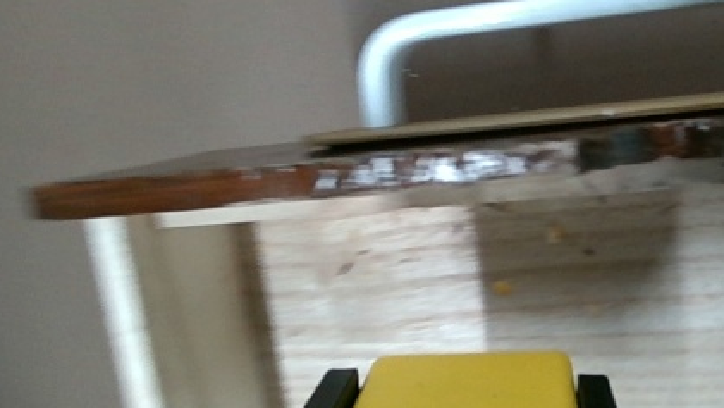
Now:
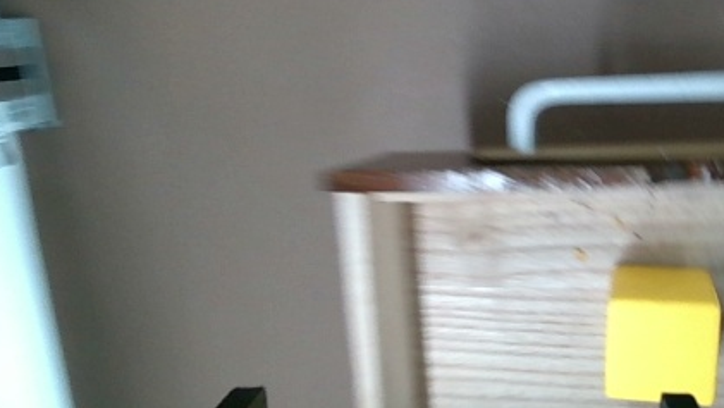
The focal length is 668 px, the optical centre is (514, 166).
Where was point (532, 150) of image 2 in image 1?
[391, 120]
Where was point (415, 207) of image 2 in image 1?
[252, 229]
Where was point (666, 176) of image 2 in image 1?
[615, 152]
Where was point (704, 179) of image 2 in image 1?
[678, 153]
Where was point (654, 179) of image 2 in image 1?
[591, 160]
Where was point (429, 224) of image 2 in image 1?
[275, 254]
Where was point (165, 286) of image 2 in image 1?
[5, 351]
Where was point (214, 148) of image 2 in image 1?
[42, 167]
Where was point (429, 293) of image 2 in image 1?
[286, 357]
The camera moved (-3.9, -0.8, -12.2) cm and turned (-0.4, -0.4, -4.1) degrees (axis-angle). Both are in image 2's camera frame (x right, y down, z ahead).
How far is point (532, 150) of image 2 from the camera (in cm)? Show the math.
Same point in image 1: (391, 120)
Lens distortion: small
Corrected for the turn = (391, 120) rotated by (0.4, 0.4, 4.1) degrees = (400, 107)
Parallax in x = 400 - 532 = -132 px
Pixels from centre = 400 - 514 = -114 px
Depth = (focal length * move right - pixels from centre * move ahead) / parallax = (668 * (-3.9) - (-114) * (-12.2)) / (-132) = (-2605.2 - 1390.8) / (-132) = -3996 / (-132) = 30.3 cm
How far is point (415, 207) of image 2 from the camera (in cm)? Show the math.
Same point in image 1: (252, 229)
Lens distortion: small
Corrected for the turn = (252, 229) rotated by (0.4, 0.4, 4.1) degrees = (254, 205)
Parallax in x = 254 - 415 = -161 px
Pixels from centre = 254 - 514 = -260 px
Depth = (focal length * move right - pixels from centre * move ahead) / parallax = (668 * (-3.9) - (-260) * (-12.2)) / (-161) = (-2605.2 - 3172) / (-161) = -5777.2 / (-161) = 35.9 cm
